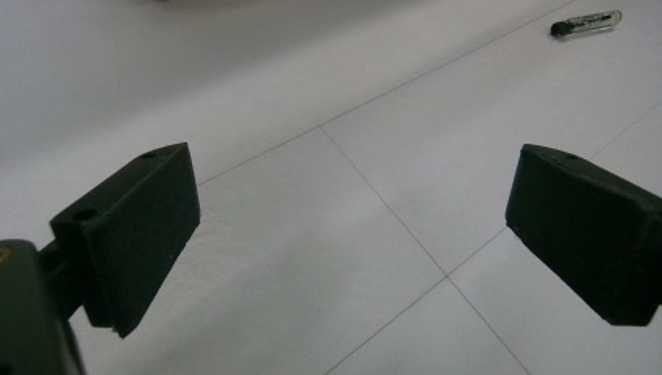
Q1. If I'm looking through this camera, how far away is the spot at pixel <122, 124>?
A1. 0.160 metres

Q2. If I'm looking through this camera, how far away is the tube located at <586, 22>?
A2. 0.222 metres

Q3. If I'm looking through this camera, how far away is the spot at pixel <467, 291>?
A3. 0.135 metres

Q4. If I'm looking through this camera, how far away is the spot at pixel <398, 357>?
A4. 0.121 metres

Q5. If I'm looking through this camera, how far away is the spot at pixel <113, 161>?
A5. 0.150 metres

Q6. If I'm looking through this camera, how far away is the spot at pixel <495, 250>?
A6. 0.145 metres

